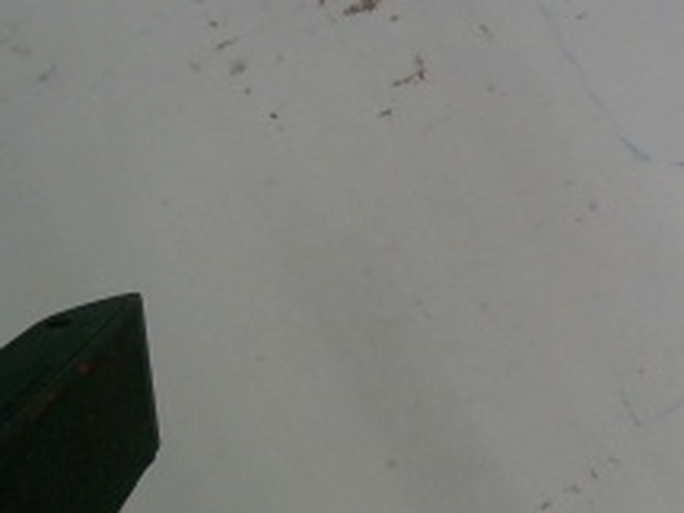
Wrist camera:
(1) What depth does the camera see the white sheet seen at [431, 215] at?
Solution: 25.6 centimeters
(2) Which has the larger distance to the camera, the point at [504, 125] or the point at [97, 336]?
Solution: the point at [504, 125]
(3) How far does the point at [443, 68] lie from the point of view of this shot?
Solution: 26.5 centimeters
